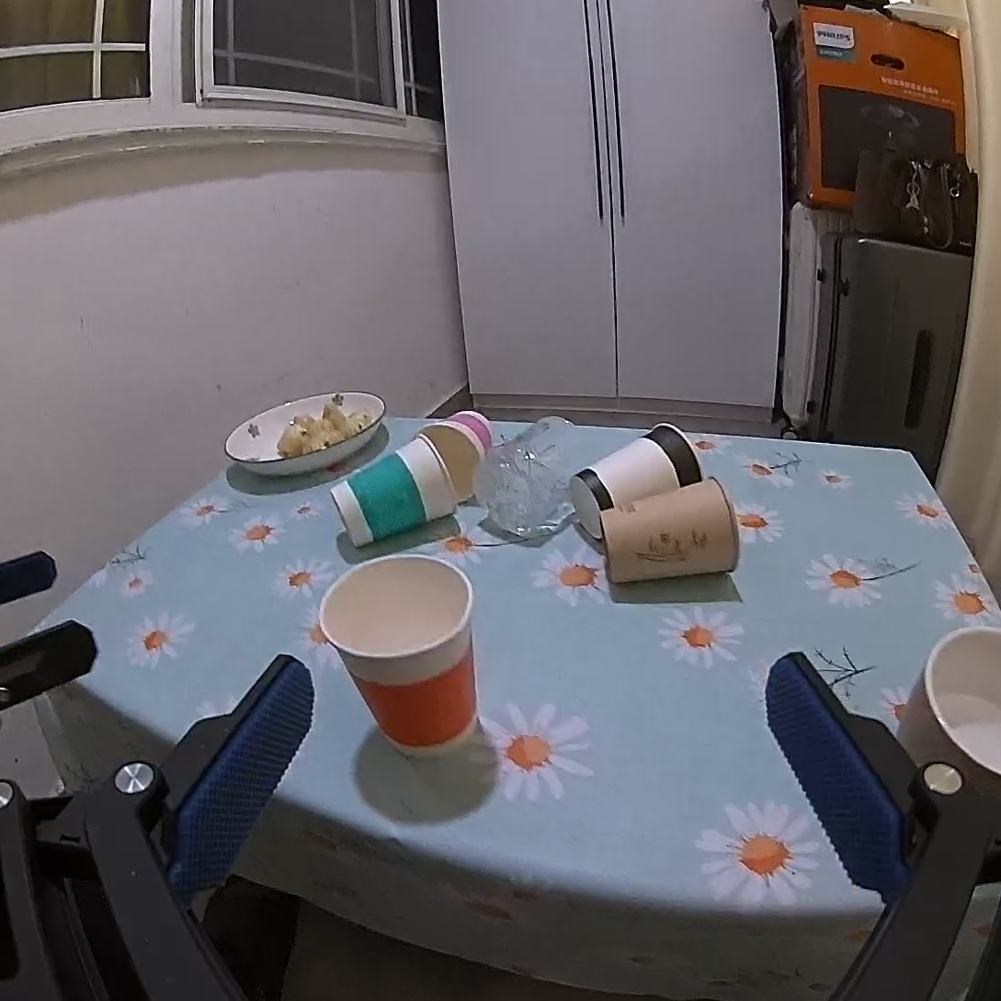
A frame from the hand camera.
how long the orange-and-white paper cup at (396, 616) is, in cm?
10.3 cm
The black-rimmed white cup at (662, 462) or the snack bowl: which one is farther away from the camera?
the snack bowl
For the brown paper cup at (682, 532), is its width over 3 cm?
yes
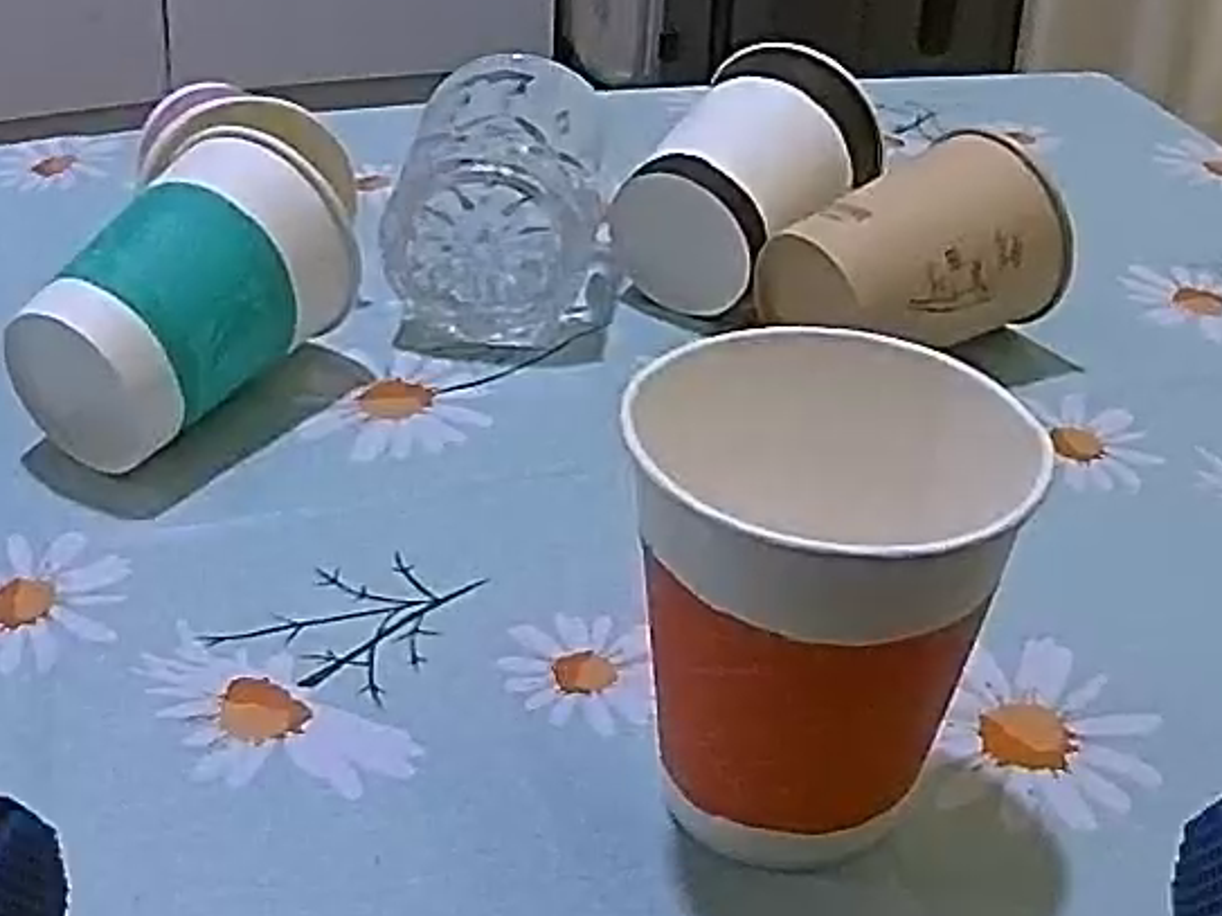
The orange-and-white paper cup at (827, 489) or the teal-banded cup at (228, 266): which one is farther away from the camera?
the teal-banded cup
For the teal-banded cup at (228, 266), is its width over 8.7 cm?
no
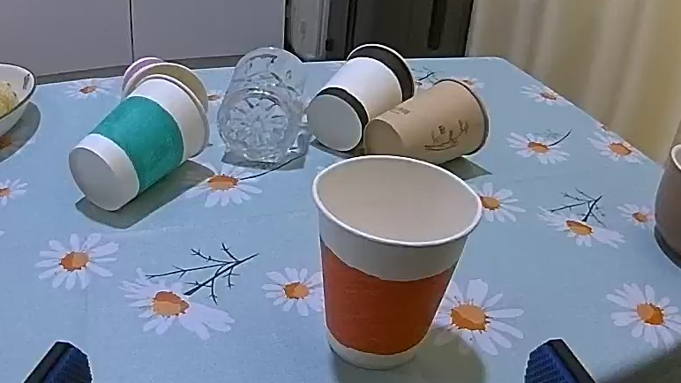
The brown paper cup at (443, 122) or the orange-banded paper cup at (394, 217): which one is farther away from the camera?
the brown paper cup
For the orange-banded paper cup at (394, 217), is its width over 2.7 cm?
yes
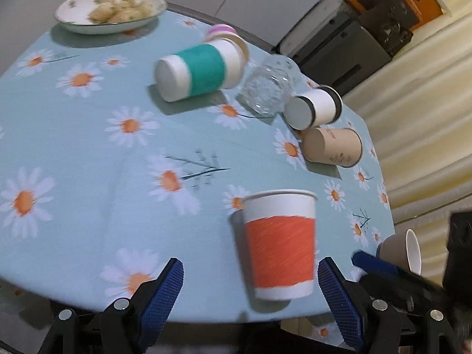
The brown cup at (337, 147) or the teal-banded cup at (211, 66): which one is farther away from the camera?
the brown cup
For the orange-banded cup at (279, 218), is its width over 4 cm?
yes
